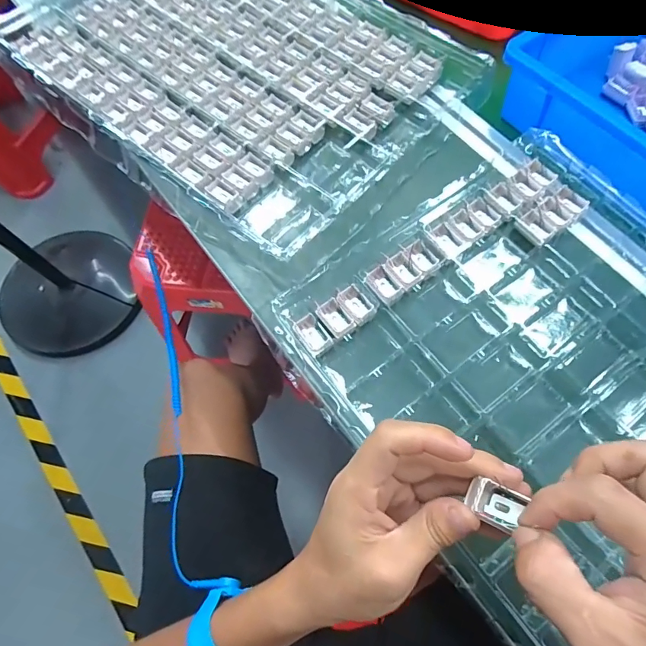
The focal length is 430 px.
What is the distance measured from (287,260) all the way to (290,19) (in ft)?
1.14

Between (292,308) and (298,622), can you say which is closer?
(298,622)

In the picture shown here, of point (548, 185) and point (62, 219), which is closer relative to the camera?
point (548, 185)

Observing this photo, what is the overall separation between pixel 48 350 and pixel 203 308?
0.64 meters

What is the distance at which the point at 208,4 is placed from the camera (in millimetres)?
588

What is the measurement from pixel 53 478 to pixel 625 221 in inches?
50.33

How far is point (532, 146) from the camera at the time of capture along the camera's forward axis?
1.441 feet

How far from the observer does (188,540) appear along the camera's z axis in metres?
0.44

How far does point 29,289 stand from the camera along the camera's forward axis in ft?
4.26

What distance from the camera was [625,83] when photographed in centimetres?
50.1

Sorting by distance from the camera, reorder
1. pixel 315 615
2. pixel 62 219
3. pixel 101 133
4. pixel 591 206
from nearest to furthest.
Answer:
pixel 315 615
pixel 591 206
pixel 101 133
pixel 62 219

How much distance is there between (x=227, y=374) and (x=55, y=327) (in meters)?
0.89

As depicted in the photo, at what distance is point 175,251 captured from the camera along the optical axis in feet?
2.56

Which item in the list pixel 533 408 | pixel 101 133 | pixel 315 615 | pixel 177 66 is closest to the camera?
pixel 315 615

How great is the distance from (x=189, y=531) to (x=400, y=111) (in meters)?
0.51

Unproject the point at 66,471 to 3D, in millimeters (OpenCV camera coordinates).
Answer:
(-649, 385, 1102)

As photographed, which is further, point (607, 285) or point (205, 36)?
point (205, 36)

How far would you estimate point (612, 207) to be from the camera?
40.9 cm

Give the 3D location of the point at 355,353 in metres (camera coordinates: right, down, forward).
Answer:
(0.031, 0.030, 0.389)

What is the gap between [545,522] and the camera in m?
0.19

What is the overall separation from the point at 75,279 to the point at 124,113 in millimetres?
881

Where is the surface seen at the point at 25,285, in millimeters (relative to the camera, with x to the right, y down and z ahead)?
(-853, -99, 1304)

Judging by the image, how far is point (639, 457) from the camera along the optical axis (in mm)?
187
